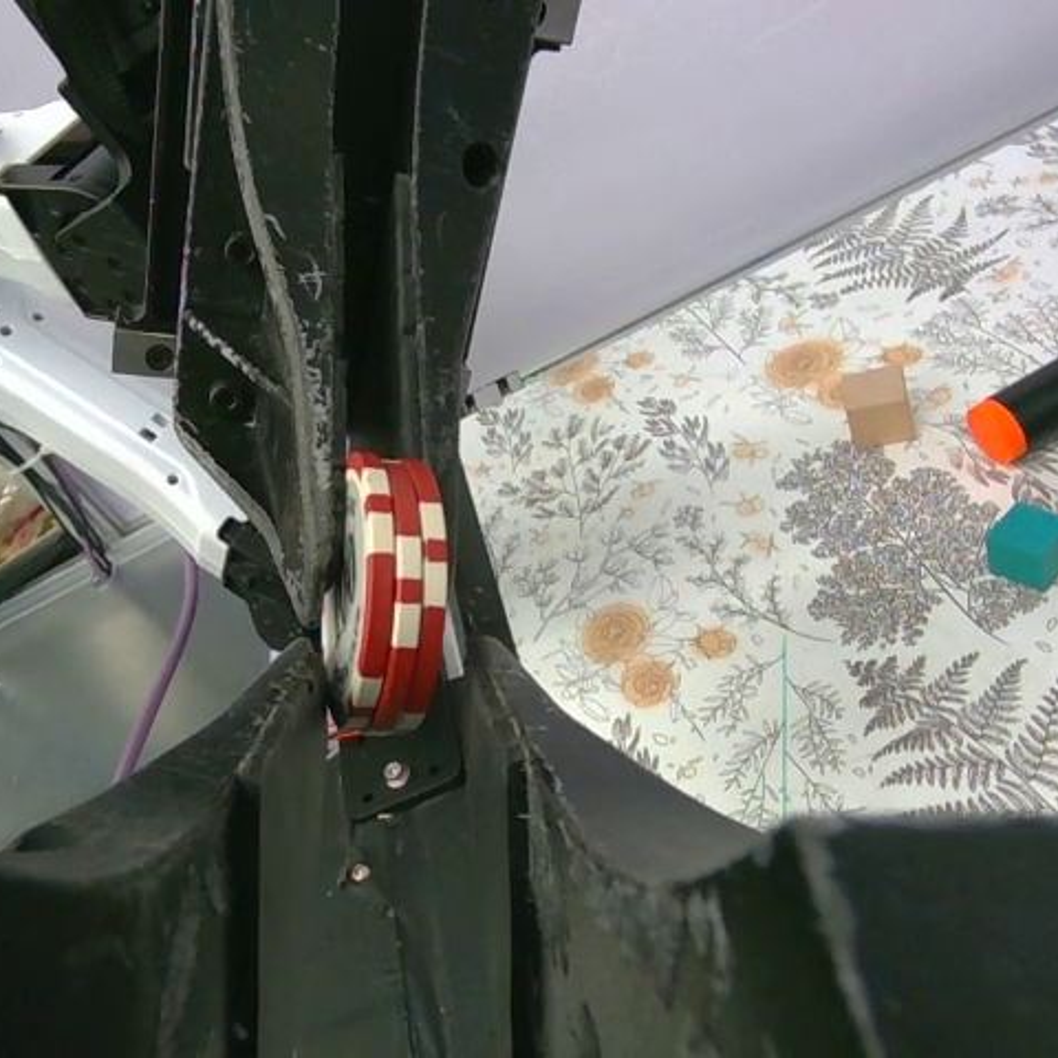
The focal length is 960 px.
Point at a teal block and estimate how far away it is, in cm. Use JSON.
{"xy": [1034, 534], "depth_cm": 41.3}
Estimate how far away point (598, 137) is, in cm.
70.3
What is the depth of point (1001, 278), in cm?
56.0
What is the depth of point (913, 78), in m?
0.698
